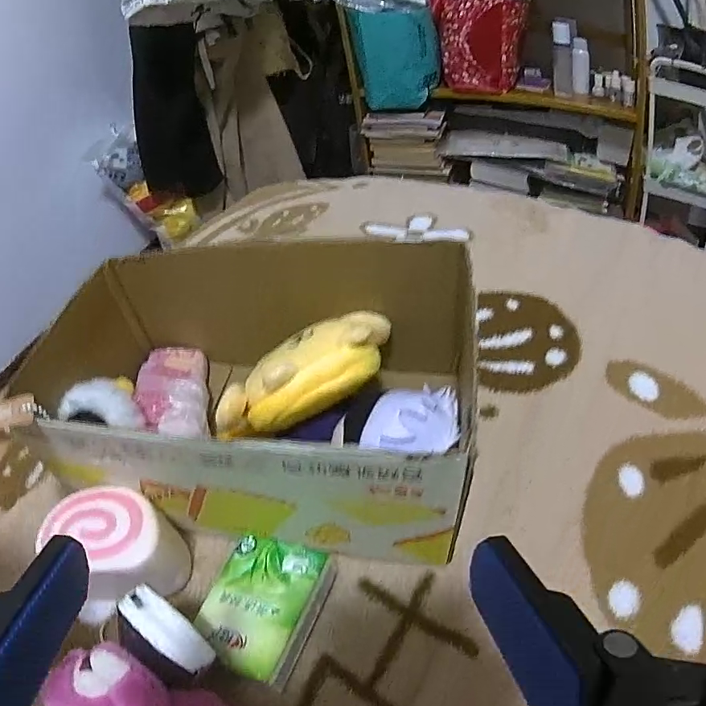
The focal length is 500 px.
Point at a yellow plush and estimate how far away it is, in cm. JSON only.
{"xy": [328, 360], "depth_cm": 27.2}
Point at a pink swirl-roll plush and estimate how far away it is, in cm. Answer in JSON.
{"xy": [131, 545], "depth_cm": 23.8}
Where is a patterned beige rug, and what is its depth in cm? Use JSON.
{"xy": [703, 447], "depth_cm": 24.2}
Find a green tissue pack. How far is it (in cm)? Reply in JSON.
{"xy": [261, 607], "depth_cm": 22.6}
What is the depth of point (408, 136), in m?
1.027
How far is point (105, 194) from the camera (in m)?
1.214
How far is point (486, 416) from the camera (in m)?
0.307
